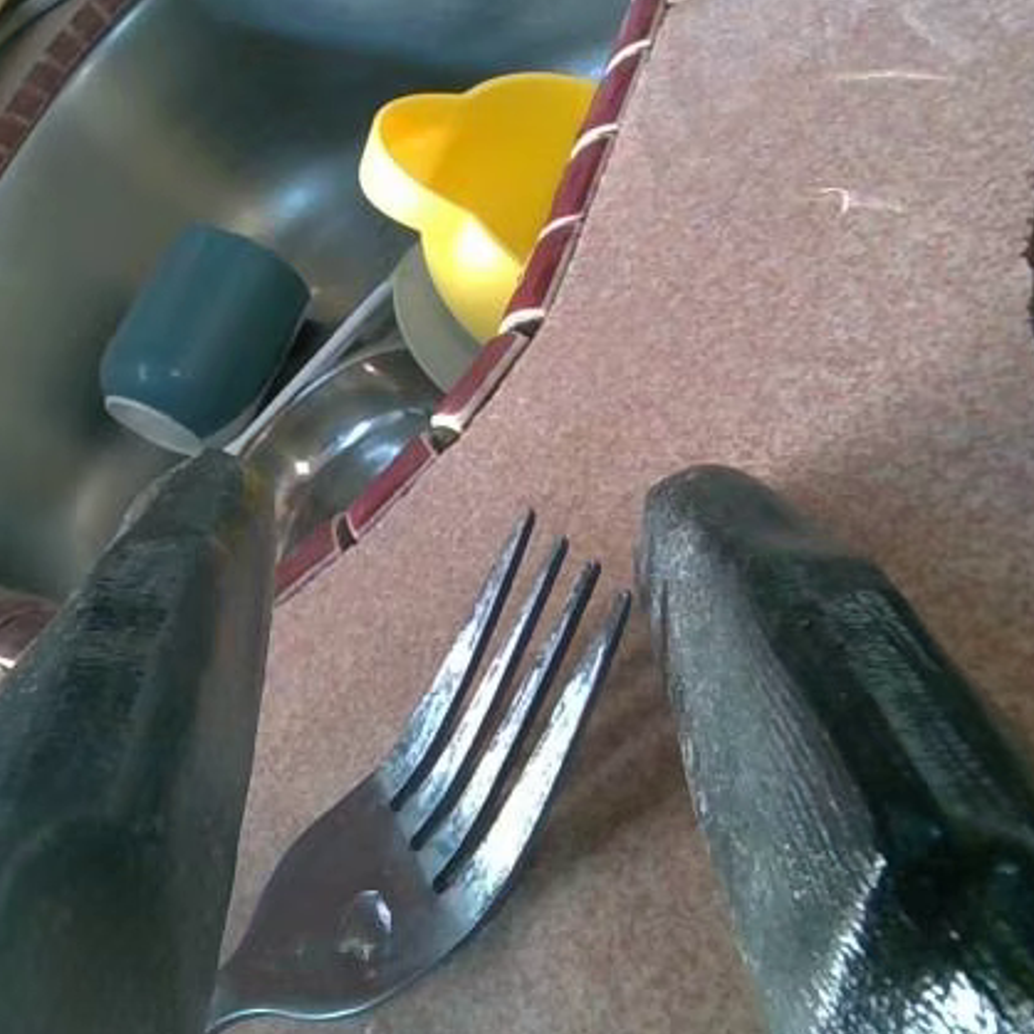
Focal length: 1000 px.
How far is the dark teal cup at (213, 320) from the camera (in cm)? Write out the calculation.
Actual size ≈ 10.7 cm
Edges: (147, 439), (256, 245)
Size in the image = √((256 - 147)² + (439 - 245)²) = 223 px
Depth = focal length × actual size / size in the image = 1000 × 10.7 / 223 = 48.0 cm
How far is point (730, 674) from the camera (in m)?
0.085
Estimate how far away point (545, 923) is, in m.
0.096
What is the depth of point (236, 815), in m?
0.092
